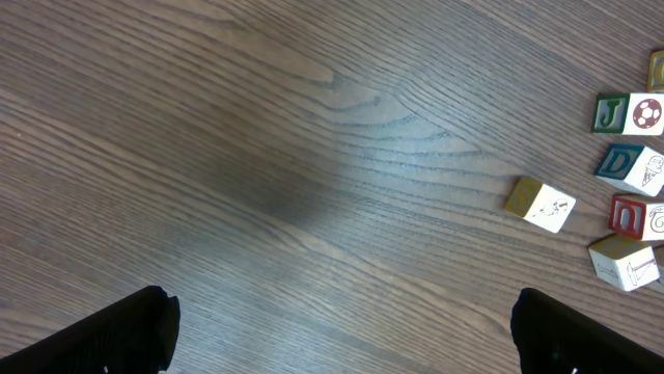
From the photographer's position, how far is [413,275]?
11.42 inches

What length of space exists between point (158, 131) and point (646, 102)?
0.360 m

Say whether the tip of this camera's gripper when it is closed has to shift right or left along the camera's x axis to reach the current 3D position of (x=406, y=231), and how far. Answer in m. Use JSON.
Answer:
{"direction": "right", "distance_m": 0.062}

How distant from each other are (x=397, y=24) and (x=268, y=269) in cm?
21.8

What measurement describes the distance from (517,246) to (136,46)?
0.343 meters

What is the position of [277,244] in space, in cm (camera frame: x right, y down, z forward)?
(-4.6, 4.7, 27.8)

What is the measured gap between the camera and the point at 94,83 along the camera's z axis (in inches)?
9.70

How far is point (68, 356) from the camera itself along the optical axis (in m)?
0.065

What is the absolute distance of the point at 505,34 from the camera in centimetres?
25.7

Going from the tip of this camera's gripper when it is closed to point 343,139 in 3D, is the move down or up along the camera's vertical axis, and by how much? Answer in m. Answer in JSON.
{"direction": "up", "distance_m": 0.071}

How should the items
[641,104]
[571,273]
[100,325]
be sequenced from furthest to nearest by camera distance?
1. [571,273]
2. [641,104]
3. [100,325]

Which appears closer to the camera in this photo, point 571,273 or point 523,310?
point 523,310

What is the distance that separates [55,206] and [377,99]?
0.265m

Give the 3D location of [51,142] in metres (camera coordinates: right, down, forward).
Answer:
(-0.213, -0.034, 0.253)

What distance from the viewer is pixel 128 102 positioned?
0.250 meters

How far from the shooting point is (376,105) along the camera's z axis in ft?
0.857

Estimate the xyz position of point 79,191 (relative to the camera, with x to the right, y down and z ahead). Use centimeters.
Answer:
(-19.8, 0.3, 26.1)

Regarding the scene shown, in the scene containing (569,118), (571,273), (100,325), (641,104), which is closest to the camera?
(100,325)

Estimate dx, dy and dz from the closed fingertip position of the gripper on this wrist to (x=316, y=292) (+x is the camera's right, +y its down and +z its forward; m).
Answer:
(-0.013, 0.055, 0.192)

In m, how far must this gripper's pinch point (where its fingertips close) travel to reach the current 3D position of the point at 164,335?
0.048

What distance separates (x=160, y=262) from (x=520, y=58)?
0.331 metres

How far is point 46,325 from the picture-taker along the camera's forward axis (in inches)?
11.05

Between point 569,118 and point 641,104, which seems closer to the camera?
point 641,104

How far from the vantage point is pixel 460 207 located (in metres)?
0.281

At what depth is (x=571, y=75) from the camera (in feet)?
0.871

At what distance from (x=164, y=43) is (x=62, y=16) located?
0.071 metres

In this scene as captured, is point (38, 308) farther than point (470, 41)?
Yes
